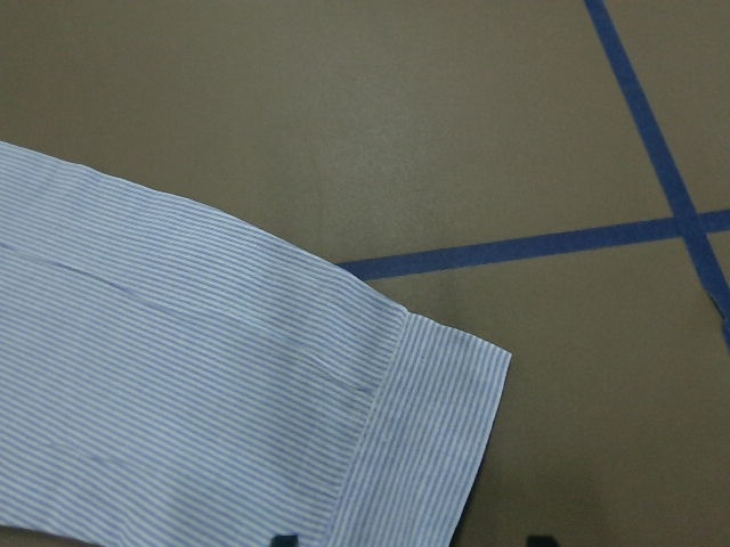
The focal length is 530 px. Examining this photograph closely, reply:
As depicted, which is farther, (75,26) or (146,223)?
(75,26)

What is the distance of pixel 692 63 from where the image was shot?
0.262 meters

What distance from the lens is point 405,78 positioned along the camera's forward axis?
27.4 cm

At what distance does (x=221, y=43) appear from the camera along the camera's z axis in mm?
296

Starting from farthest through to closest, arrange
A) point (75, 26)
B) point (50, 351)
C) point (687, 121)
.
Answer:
point (75, 26) → point (687, 121) → point (50, 351)

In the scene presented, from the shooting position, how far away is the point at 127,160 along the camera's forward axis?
0.267 meters

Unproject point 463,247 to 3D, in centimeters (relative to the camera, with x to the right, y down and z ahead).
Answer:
(4.3, -1.0, 23.1)

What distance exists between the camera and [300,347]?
0.213 m

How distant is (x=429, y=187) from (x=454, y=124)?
0.038 metres

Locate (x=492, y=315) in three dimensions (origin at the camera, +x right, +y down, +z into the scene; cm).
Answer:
(5.2, 1.8, 21.7)

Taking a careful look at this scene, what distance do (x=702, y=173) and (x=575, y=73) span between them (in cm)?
7.8

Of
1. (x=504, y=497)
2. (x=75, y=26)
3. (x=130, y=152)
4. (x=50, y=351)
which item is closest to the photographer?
(x=504, y=497)

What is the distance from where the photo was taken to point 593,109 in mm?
255

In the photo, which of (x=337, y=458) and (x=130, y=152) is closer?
(x=337, y=458)

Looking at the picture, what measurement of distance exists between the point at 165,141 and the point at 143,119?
2.2cm

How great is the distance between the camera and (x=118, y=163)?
26.7 cm

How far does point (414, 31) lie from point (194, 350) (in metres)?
0.202

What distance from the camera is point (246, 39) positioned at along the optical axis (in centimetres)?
29.6

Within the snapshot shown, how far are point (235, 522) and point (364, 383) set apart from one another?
68 millimetres

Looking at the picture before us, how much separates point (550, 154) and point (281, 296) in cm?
14.1

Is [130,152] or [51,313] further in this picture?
[130,152]

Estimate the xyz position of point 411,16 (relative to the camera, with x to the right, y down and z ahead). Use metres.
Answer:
(0.025, -0.142, 0.292)

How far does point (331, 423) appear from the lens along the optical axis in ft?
0.661
